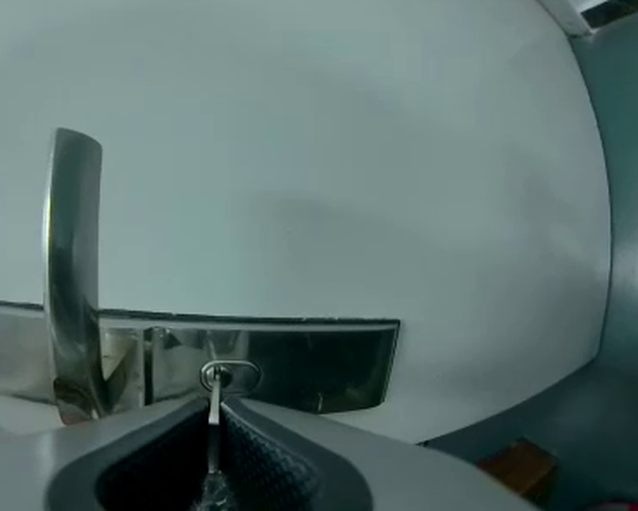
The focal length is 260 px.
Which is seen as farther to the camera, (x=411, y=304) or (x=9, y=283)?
(x=411, y=304)

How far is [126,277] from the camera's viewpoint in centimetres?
12.3

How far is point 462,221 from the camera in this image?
225 millimetres

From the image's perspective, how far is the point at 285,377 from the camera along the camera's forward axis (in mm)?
158

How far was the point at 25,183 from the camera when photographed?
9.3cm

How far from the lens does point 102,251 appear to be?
11.7cm

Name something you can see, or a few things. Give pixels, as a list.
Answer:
- lever handle [73, 251]
- metal lock plate [338, 363]
- metal key [216, 403]

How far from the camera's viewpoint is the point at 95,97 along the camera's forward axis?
112 millimetres

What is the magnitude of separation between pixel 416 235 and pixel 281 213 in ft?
0.345

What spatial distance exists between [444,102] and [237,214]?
0.672 feet

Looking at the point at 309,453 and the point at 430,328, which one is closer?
the point at 309,453

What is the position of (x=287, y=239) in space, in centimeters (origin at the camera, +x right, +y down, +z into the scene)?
(-2.0, -1.0, 16.5)

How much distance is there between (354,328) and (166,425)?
13.5 centimetres

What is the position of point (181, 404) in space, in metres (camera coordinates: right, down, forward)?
(-0.049, 0.058, 0.081)

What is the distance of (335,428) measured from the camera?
3.15 inches

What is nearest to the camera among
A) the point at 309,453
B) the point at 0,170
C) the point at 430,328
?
the point at 309,453

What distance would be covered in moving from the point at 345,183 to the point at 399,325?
11.0 cm

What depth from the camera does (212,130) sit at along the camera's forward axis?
146 millimetres
